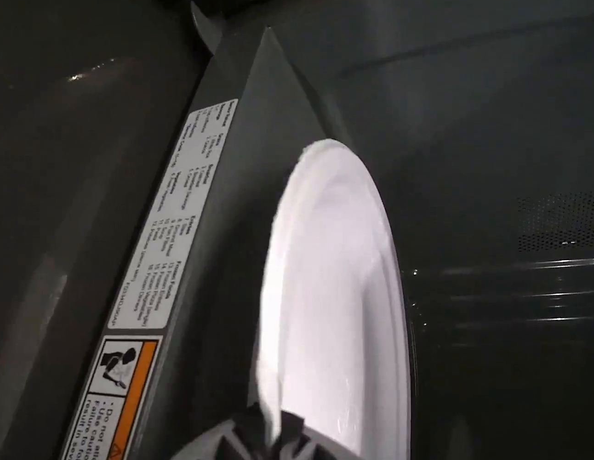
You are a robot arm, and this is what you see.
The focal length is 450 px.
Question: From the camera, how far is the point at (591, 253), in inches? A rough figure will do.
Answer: The camera is 14 in from the point at (591, 253).

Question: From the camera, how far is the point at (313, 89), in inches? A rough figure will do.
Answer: That's 11 in.

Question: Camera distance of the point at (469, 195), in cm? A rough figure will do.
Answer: 33 cm from the camera.

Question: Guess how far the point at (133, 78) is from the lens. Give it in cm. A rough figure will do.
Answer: It's about 21 cm away.

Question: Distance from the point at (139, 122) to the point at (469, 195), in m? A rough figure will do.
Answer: About 0.23 m, straight-line.

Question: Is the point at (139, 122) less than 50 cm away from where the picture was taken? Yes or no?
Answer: Yes.

